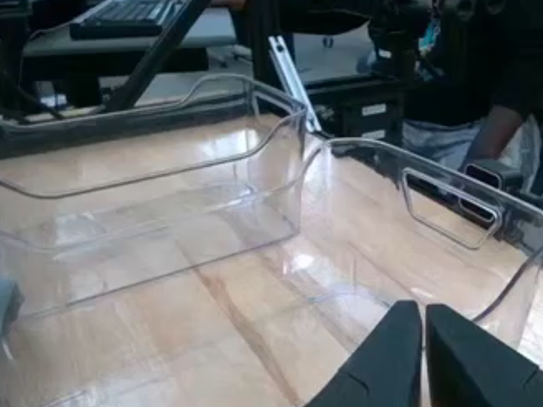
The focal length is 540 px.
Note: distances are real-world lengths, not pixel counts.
The distance of the point at [105, 93] from the point at [317, 270] is about 75.3 cm.
The point at [293, 392] is at a depth of 31.0 cm.
Seen from the camera, of the point at [418, 278] and the point at [121, 91] the further one is the point at [121, 91].
Measured from the camera, the point at [351, 265] is 42.3 cm away.
Seen from the camera, the point at [262, 63] lies at a depth of 79.3 cm.
